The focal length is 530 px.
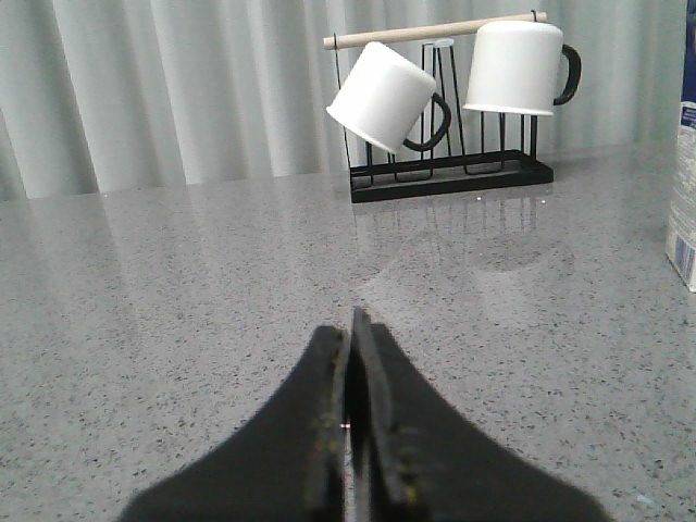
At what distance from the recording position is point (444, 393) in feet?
0.877

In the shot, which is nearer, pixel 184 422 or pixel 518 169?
pixel 184 422

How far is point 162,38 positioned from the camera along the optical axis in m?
0.722

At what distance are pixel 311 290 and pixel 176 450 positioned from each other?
17.0cm

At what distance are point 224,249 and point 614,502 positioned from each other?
387 millimetres

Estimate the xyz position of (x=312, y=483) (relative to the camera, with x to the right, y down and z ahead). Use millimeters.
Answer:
(-4, 28, 60)

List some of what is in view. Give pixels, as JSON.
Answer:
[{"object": "black rack", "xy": [451, 174]}, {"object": "carton", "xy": [683, 185]}]

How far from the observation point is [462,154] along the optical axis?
71.2cm

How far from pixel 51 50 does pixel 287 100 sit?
1.090 ft

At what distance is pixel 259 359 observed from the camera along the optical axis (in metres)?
0.316

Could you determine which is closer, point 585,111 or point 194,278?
point 194,278

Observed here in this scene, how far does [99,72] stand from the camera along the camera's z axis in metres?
0.744

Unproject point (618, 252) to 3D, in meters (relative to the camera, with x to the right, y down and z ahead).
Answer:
(0.205, 0.012, 0.408)

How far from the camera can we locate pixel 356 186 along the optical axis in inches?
26.49

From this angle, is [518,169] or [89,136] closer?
[518,169]

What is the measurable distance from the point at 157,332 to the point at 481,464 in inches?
13.14

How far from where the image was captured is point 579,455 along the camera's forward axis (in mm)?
221

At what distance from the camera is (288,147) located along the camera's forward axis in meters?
0.773
